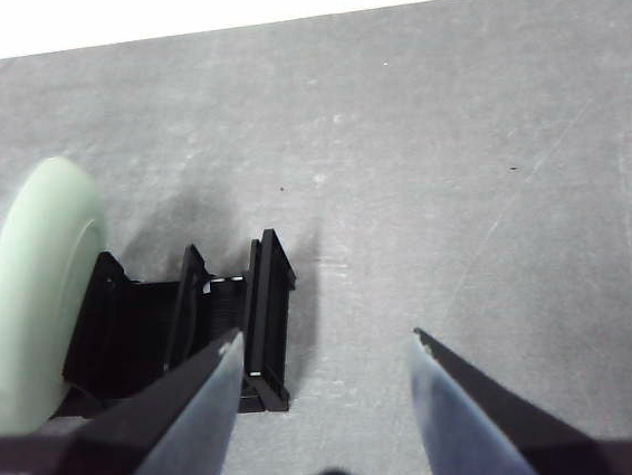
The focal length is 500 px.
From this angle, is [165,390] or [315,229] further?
[315,229]

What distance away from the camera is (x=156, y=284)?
0.450 m

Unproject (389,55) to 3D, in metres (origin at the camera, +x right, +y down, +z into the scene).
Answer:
(0.086, -0.215, 0.596)

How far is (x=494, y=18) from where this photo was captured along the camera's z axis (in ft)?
1.959

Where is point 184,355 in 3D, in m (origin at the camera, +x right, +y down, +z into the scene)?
(-0.102, 0.093, 0.395)

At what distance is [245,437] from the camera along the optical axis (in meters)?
0.382

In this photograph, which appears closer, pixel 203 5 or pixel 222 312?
pixel 222 312

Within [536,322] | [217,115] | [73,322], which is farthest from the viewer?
[217,115]

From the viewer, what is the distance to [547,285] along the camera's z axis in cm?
40.3

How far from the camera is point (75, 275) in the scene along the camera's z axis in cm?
33.6

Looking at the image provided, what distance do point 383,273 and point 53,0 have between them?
0.580 meters

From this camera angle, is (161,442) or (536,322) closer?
(161,442)

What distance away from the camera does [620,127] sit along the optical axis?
1.562 ft

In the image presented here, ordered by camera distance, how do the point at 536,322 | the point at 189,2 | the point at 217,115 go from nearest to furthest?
the point at 536,322
the point at 217,115
the point at 189,2

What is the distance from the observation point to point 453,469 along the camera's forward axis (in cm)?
9.8

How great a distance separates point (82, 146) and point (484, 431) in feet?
2.030

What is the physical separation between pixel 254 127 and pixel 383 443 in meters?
0.363

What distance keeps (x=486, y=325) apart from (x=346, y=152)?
0.229 metres

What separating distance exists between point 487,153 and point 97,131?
449mm

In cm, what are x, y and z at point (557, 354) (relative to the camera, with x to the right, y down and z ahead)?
(18.0, 8.7, 37.2)

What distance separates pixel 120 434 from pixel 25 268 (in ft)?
0.771

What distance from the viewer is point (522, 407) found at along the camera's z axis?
0.088 meters

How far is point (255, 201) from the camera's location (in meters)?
0.511
